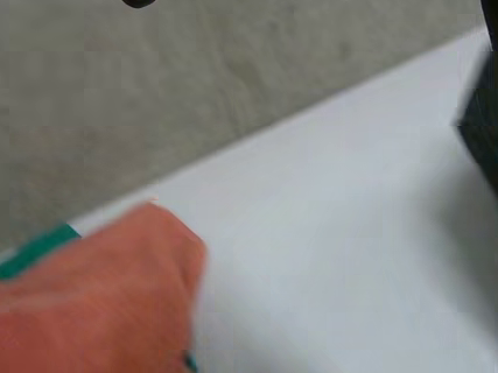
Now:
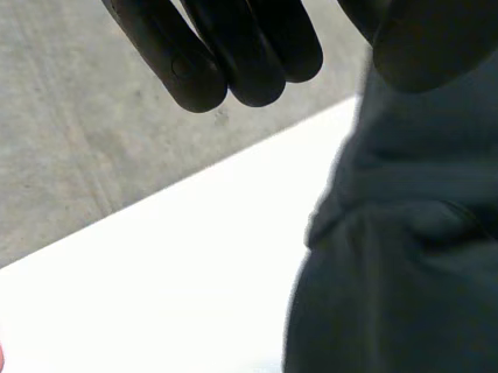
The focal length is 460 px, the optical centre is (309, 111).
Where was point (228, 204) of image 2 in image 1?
[366, 129]
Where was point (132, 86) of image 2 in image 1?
[267, 17]
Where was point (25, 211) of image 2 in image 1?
[176, 131]
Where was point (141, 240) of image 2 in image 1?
[289, 159]
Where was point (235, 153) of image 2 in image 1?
[354, 86]
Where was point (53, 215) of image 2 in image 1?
[198, 135]
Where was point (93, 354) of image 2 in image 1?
[286, 246]
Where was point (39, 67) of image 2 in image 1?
out of view
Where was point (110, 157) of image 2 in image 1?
[247, 85]
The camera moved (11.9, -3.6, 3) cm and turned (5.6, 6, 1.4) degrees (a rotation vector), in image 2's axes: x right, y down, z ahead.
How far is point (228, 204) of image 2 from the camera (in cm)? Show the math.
Same point in image 1: (366, 129)
Lens distortion: small
Without the rotation = (366, 129) rotated by (-5.6, -6, -1.4) degrees = (319, 173)
Shift in x = 319 - 228 = 91 px
Pixels from centre = 319 - 309 = 10 px
Depth = (focal length * move right - pixels from centre * move ahead) / shift = (460 * 11.9 - 10 * 3) / 91 = (5474 - 30) / 91 = 5444 / 91 = 59.8 cm
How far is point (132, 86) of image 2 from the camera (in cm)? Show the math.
Same point in image 1: (267, 17)
Lens distortion: small
Without the rotation = (267, 17) rotated by (-5.6, -6, -1.4) degrees = (217, 64)
Shift in x = 217 - 132 = 85 px
Pixels from centre = 217 - 309 = -92 px
Depth = (focal length * move right - pixels from centre * move ahead) / shift = (460 * 11.9 - (-92) * 3) / 85 = (5474 - (-276)) / 85 = 5750 / 85 = 67.6 cm
